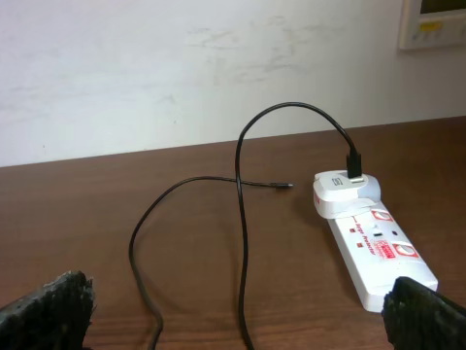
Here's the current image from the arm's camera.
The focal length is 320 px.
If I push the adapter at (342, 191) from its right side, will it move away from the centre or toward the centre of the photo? toward the centre
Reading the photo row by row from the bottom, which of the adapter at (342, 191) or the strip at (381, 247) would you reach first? the strip
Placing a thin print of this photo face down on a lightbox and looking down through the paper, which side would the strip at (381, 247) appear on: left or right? left
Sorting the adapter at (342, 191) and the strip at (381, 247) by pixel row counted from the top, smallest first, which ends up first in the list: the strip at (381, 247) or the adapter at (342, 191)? the adapter
